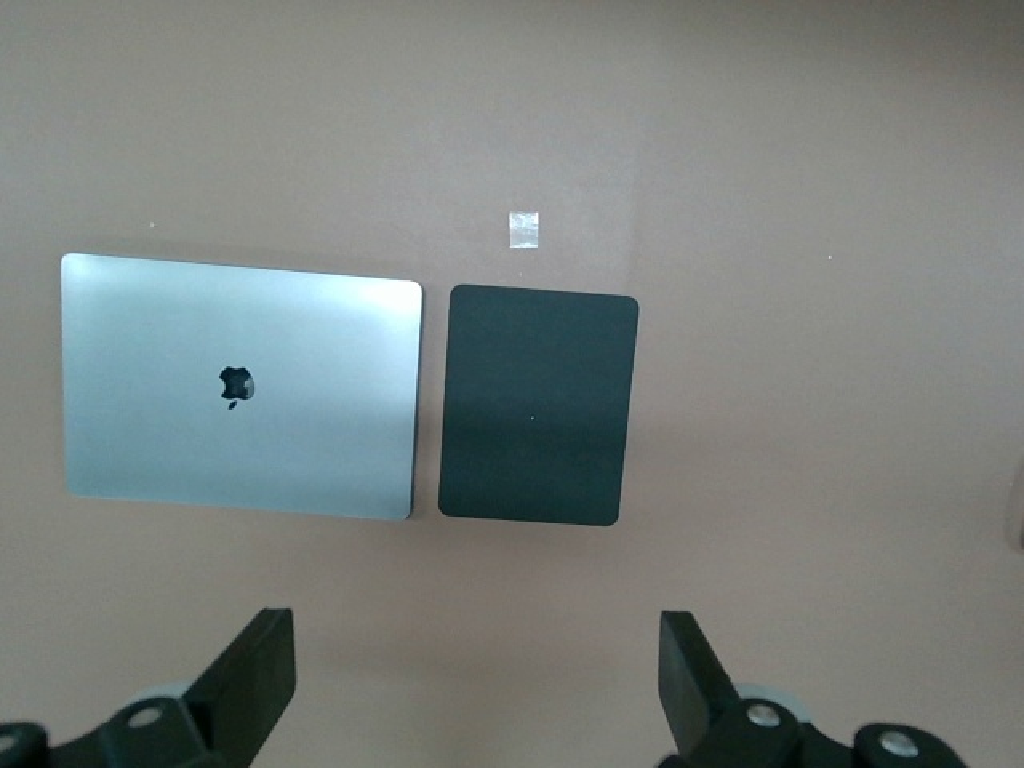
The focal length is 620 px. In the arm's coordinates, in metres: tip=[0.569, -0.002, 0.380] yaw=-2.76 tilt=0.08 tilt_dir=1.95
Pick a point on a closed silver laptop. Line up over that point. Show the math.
Closed silver laptop: at (240, 384)
Going straight down, the gripper lands at: (505, 387)
Gap right in the picture ≈ -0.228 m
Gap up in the picture ≈ 0.010 m
Picture right, in the arm's axes = (cos(yaw), sin(yaw)) = (cos(-2.76), sin(-2.76)) = (-0.928, -0.372)
Picture up, in the arm's axes = (-sin(yaw), cos(yaw)) = (0.372, -0.928)
Move = gap right × picture right + gap up × picture up = -0.228 × (-0.928, -0.372) + 0.010 × (0.372, -0.928) = (0.215, 0.076) m
Goal = tip + move = (0.569, -0.002) + (0.215, 0.076) = (0.784, 0.074) m
Length of the move = √(0.215² + 0.076²) = 0.228 m
Lined up before moving (within 0.02 m)? 0.228 ≥ 0.02, so no
